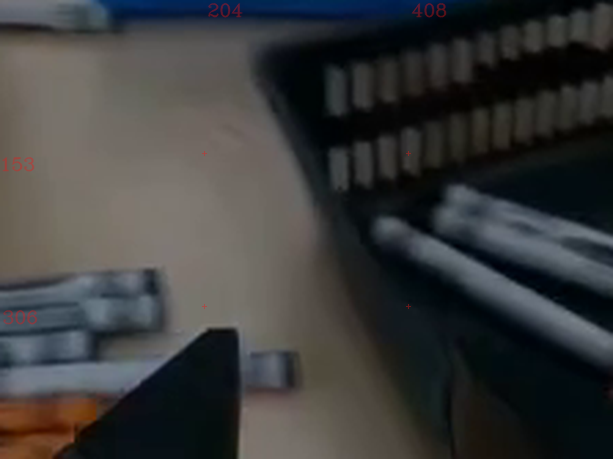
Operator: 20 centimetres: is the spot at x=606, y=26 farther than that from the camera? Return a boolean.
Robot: True
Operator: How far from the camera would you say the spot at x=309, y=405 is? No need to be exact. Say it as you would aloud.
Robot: Twenty-one centimetres.
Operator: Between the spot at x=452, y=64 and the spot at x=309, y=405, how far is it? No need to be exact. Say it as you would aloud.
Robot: Nine centimetres.
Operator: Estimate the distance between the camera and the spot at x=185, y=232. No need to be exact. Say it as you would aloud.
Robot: Twenty-four centimetres.
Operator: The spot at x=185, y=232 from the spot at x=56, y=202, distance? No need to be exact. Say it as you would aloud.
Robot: Four centimetres.
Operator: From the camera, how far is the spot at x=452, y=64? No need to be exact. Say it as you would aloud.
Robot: Twenty-three centimetres.
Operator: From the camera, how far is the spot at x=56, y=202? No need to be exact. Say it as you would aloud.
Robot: Twenty-five centimetres.
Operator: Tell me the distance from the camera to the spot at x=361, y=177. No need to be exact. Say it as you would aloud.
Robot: Twenty-four centimetres.
